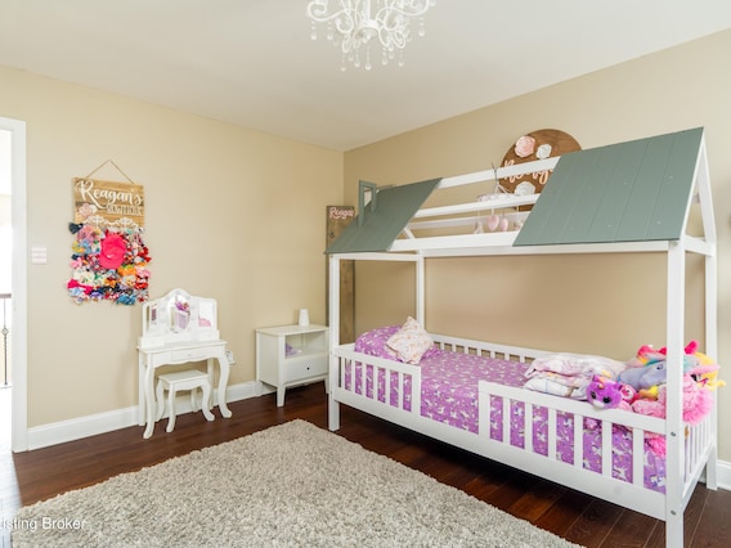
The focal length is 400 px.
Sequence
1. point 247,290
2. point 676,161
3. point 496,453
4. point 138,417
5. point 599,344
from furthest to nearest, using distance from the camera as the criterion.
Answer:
1. point 247,290
2. point 138,417
3. point 599,344
4. point 496,453
5. point 676,161

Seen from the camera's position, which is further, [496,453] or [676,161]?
[496,453]

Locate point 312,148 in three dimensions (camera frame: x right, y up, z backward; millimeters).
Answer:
(-575, 1344, -4303)

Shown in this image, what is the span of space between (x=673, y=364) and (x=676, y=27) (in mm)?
1853

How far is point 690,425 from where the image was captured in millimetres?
1697

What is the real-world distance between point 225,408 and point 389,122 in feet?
9.34

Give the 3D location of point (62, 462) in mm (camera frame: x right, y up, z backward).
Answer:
(-1923, -1195, -2505)

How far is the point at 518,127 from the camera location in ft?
10.0

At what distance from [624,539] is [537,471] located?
0.42 meters

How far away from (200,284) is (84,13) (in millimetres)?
2029

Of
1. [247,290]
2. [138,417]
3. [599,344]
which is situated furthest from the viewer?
[247,290]

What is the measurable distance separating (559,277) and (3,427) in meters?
4.32

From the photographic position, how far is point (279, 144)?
13.2 feet

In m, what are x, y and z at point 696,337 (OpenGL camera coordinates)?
(1.90, -0.37, -2.36)

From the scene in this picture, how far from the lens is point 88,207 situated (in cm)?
288

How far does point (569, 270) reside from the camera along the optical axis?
9.16 feet

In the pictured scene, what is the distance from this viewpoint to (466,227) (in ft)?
11.0

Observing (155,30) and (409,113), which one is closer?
(155,30)

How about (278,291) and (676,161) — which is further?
(278,291)

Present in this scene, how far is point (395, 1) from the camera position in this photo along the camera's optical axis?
1951 millimetres

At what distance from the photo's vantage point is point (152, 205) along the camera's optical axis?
3210 mm

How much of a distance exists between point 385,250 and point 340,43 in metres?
1.26

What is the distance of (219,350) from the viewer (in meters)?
3.23
